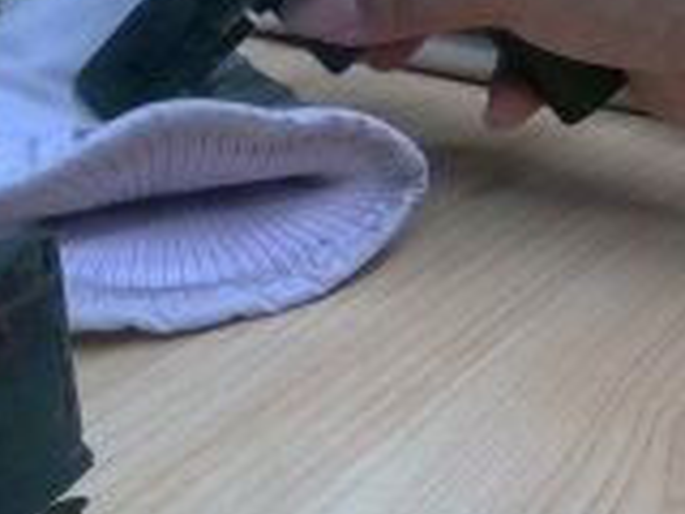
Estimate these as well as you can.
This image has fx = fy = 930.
Can you tell how far point (657, 400) is from the camera? Use centimeters.

~20 centimetres

Guess how far point (588, 173) is from the lens. Use centimeters.

~29 centimetres

How distant is point (477, 494) from point (391, 49)? Use centimeters.

~14 centimetres

What's the distance between point (657, 400) and point (147, 147)? Use centimeters.

~13 centimetres

Taking point (211, 327) as the reference, how far behind it is point (391, 49) in depth? Use centimeters.

~4 centimetres

Which has the larger depth value, point (147, 147) or point (477, 494)?

point (147, 147)

Straight-line distance, point (588, 173) to point (545, 443)? Use centimeters.

~13 centimetres

i need the depth for point (545, 443)
Use centimeters.

~19 centimetres

